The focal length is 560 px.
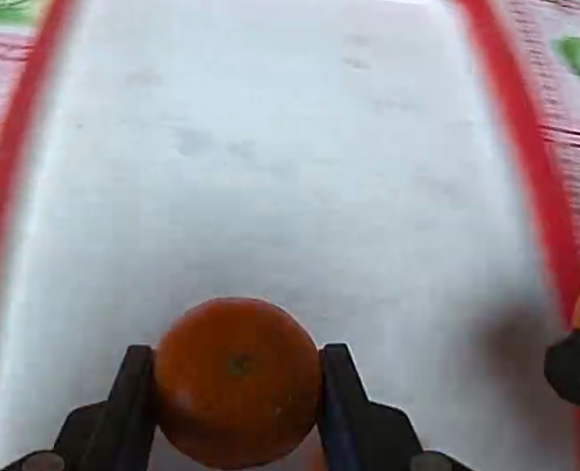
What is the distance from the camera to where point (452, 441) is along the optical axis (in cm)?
16.9

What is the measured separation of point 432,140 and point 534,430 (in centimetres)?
12.5

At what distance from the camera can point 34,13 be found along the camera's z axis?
0.762ft

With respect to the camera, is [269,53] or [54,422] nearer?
[54,422]

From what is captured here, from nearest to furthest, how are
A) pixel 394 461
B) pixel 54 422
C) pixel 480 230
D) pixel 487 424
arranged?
1. pixel 394 461
2. pixel 54 422
3. pixel 487 424
4. pixel 480 230

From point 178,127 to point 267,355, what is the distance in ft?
0.44

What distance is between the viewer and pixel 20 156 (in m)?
0.18

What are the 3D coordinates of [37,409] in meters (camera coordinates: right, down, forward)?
(-0.077, 0.055, 0.153)

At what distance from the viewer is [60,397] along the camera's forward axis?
0.513 feet

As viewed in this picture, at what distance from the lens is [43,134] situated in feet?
0.66

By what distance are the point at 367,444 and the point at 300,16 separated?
0.22m

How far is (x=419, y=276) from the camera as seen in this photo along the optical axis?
197 mm

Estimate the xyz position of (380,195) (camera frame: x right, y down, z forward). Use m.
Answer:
(0.035, -0.015, 0.211)

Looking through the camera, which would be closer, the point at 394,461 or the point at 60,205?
the point at 394,461

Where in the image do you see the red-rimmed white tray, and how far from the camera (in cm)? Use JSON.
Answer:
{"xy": [287, 138], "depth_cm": 21.7}

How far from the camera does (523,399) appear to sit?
17.9cm

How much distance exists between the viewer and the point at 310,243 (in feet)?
0.64

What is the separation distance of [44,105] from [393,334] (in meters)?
0.16
